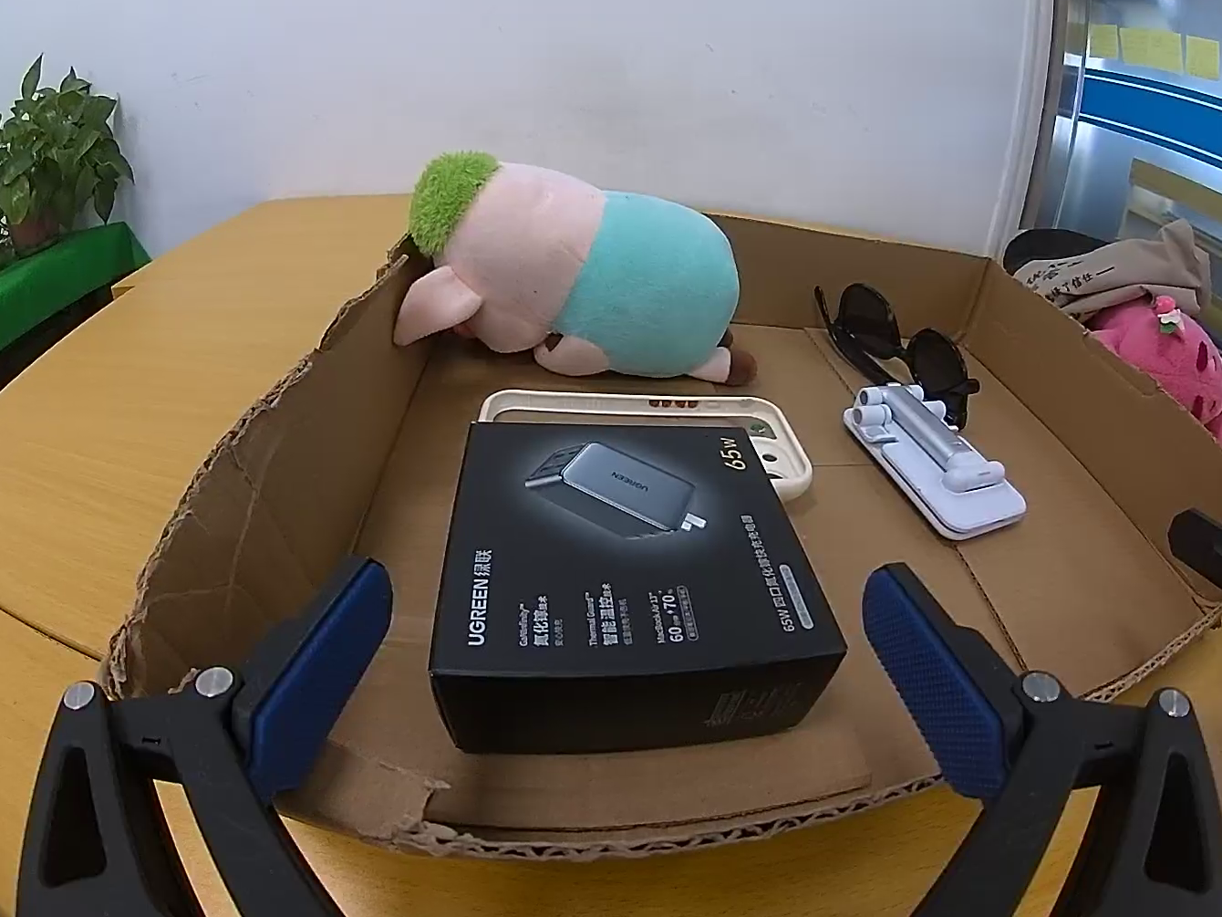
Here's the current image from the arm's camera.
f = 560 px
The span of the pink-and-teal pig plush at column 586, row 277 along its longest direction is 168 mm.
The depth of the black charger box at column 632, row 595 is 132 mm.
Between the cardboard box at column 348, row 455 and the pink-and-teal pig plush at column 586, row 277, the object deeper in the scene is the pink-and-teal pig plush.
